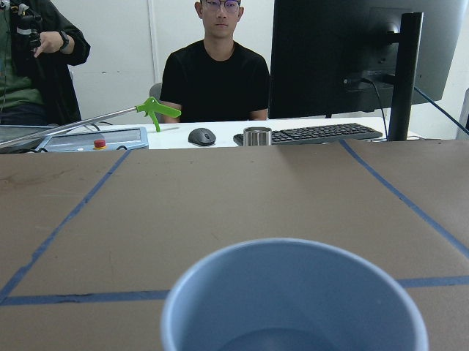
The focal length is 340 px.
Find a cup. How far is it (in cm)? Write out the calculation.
Pixel: (254, 135)
Endpoints: (243, 136), (270, 136)
Size in pixels = 270 - 243 = 27 px
Actual size ≈ 5.4 cm
Distance from the camera = focal length * actual size / size in pixels = 340 * 5.4 / 27 = 68.0 cm
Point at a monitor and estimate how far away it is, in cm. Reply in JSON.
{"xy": [333, 44], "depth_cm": 68.1}
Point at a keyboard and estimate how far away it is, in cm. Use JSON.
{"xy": [318, 134], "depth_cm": 102.7}
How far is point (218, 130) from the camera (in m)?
1.189
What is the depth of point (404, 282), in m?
0.275
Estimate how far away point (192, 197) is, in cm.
43.9
